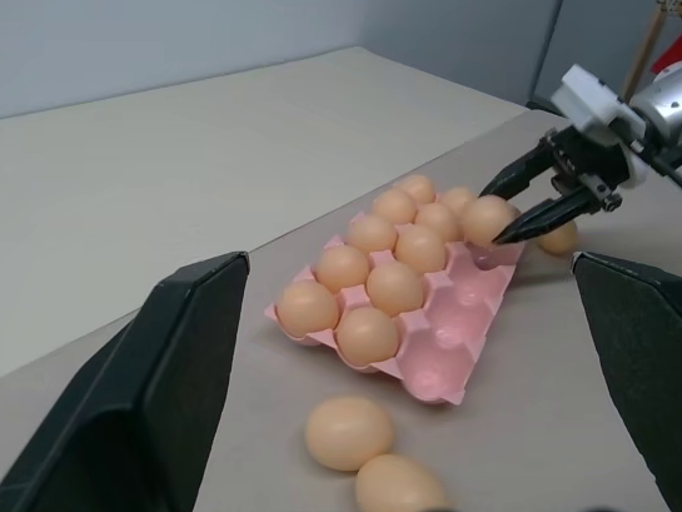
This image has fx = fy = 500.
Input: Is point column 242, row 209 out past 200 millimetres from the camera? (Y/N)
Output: Y
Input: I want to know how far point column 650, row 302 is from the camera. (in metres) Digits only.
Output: 0.076
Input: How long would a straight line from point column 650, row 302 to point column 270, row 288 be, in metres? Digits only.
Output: 0.317
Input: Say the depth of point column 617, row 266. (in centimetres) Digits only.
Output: 8.6
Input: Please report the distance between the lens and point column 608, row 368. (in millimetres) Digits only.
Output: 90
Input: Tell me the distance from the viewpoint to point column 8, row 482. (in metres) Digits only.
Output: 0.057
